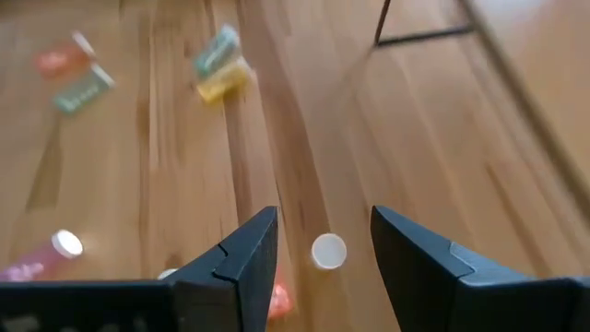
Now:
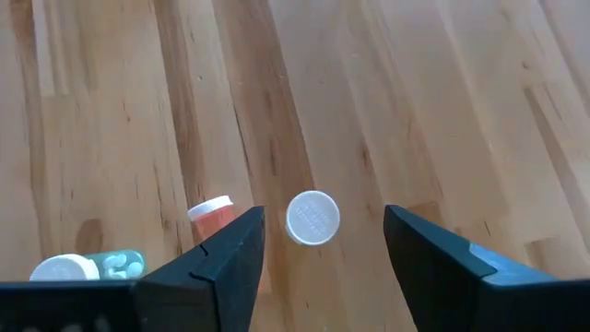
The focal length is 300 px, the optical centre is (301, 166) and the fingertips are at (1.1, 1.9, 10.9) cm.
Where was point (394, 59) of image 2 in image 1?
[387, 145]
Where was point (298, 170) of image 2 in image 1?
[319, 221]
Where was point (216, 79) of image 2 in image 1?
[263, 161]
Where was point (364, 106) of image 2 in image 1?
[366, 177]
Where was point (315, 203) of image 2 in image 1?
[330, 241]
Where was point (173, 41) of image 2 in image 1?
[236, 134]
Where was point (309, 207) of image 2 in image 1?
[327, 241]
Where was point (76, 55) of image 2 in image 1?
[174, 145]
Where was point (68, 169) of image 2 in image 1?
[163, 218]
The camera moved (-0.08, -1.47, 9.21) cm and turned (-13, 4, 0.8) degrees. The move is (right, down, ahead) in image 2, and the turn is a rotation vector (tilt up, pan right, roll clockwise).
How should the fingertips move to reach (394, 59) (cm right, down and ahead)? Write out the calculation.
Match in image 1: (387, 145)
Lens distortion: small
Corrected for the turn = (387, 145) rotated by (13, -4, -0.8) degrees = (367, 74)
Shift in x = 367 − 394 = -27 px
Pixels from centre = 367 − 301 = 66 px
Depth = (focal length × move right − pixels from centre × move ahead) / shift = (300 × (-0.08) − 66 × 9.21) / (-27) = (-24 − 607.86) / (-27) = -631.86 / (-27) = 23.4 cm
Right of the camera = (x − centre x) × depth / focal length = (394 − 301) × 23.4 / 300 = 7.3 cm
Down from the camera = (y − centre y) × depth / focal length = (59 − 166) × 23.4 / 300 = -8.3 cm
From the fingertips = (right, down, depth) − fingertips = (7.3, -8.3, 23.4) − (1.1, 1.9, 10.9) = (6.2, -10.2, 12.5) cm
Between the fingers? no
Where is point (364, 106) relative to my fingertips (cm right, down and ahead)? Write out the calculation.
Match in image 1: (366, 177)
Lens distortion: small
Corrected for the turn = (366, 177) rotated by (13, -4, -0.8) degrees = (345, 108)
Shift in x = 345 − 364 = -19 px
Pixels from centre = 345 − 301 = 44 px
Depth = (focal length × move right − pixels from centre × move ahead) / shift = (300 × (-0.08) − 44 × 9.21) / (-19) = (-24 − 405.24) / (-19) = -429.24 / (-19) = 22.6 cm
Right of the camera = (x − centre x) × depth / focal length = (364 − 301) × 22.6 / 300 = 4.7 cm
Down from the camera = (y − centre y) × depth / focal length = (106 − 166) × 22.6 / 300 = -4.5 cm
From the fingertips = (right, down, depth) − fingertips = (4.7, -4.5, 22.6) − (1.1, 1.9, 10.9) = (3.6, -6.4, 11.7) cm
Between the fingers? no
